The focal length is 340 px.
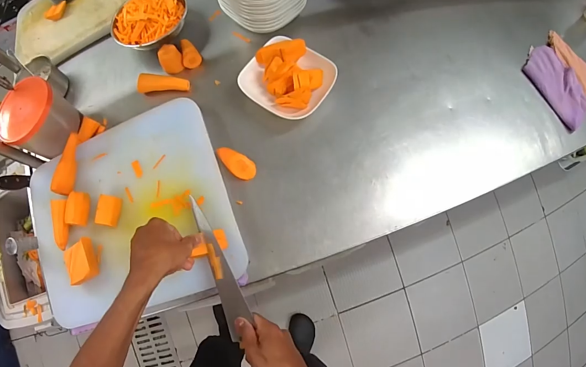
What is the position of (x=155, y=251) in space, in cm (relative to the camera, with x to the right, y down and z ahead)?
(-16.9, 8.3, 39.0)

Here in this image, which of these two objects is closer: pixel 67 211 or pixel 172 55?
pixel 67 211

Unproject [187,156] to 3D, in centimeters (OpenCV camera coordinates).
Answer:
(-17.6, -4.8, 55.6)

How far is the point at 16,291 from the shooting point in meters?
0.763

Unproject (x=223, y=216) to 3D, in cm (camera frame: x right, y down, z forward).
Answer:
(-11.0, 5.3, 53.3)

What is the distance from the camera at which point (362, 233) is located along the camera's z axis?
0.562 metres

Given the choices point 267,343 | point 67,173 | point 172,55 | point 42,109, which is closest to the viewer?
point 267,343

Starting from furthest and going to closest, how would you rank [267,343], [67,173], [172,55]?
[172,55] > [67,173] > [267,343]

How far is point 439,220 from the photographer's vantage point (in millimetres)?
1366

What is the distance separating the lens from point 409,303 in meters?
1.317

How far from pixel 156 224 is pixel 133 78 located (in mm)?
363

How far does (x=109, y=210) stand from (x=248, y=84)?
13.04 inches

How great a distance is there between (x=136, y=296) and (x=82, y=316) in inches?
10.55

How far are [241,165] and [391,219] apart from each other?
0.889 feet

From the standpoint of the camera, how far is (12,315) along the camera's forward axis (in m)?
0.662

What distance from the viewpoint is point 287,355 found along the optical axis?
1.318 ft

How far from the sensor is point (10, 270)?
2.556ft

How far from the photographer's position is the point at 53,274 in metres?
0.497

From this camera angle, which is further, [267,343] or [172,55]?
[172,55]

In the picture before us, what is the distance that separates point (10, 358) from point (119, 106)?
1.664m

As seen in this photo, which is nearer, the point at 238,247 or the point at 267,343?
the point at 267,343

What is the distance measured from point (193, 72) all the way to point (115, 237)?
37.2 centimetres

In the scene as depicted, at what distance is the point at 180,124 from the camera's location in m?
0.572
